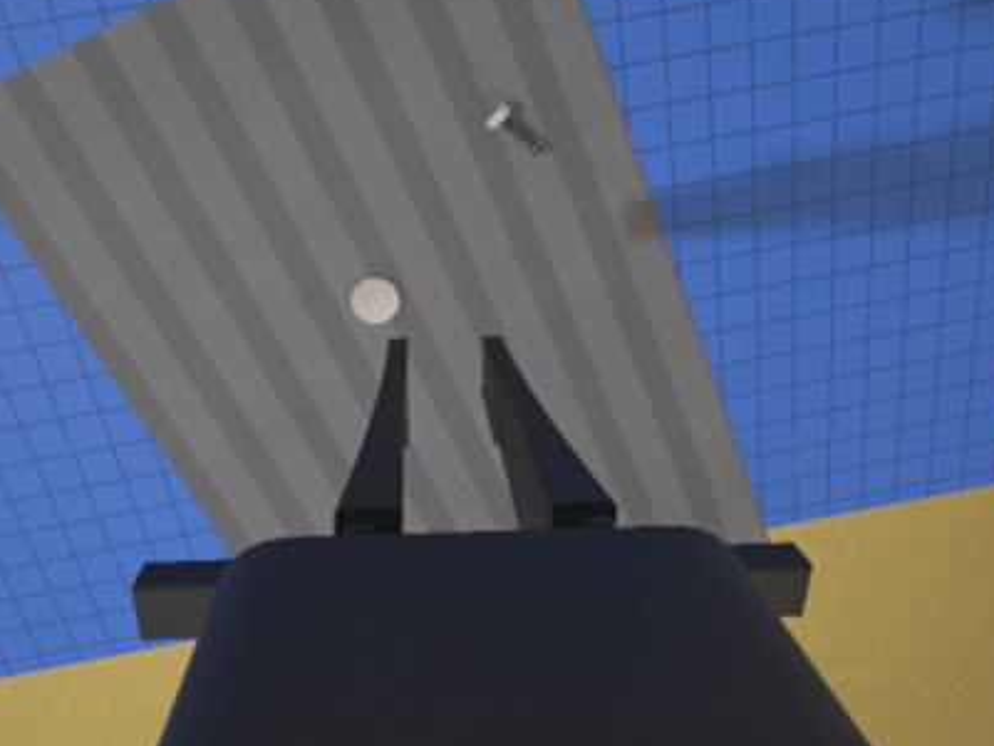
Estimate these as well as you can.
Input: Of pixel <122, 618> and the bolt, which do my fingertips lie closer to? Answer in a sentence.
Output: Given pixel <122, 618> and the bolt, the closer one to the gripper is the bolt.
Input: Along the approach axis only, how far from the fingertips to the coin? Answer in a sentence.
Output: Looking down the gripper's axis, the fingertips are behind the coin by 120 mm.
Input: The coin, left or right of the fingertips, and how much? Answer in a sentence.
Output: Centering the tool tip on the coin calls for a sideways translation of 24 mm to the left.
